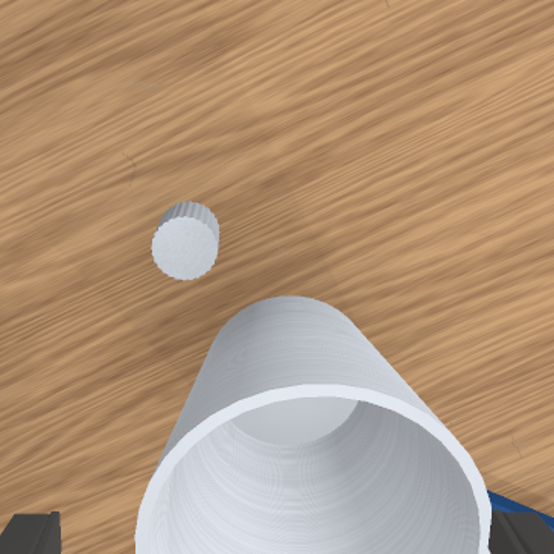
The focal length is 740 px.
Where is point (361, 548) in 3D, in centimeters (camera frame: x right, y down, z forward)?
(2.4, 7.9, 21.7)

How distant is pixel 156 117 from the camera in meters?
0.233

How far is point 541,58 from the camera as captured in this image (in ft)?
0.766

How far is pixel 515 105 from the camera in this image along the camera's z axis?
0.238 metres

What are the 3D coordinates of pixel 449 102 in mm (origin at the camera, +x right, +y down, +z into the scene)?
(55, -56, 236)

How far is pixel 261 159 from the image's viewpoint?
23.8 centimetres

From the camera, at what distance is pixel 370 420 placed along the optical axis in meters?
0.249

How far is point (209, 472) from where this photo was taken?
22.9 centimetres

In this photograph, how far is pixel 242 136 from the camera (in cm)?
23.6

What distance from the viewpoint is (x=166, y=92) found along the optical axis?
0.230 m
